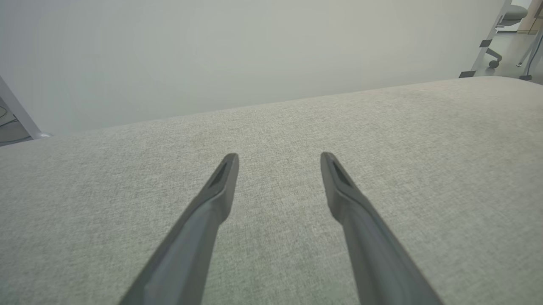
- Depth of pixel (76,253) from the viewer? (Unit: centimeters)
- 11.4 centimeters
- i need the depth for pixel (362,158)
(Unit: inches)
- 6.9 inches
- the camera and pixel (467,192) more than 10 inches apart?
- nope
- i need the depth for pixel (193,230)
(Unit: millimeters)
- 66 millimeters
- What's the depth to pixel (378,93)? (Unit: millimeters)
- 317 millimeters
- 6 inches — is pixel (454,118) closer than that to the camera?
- nope
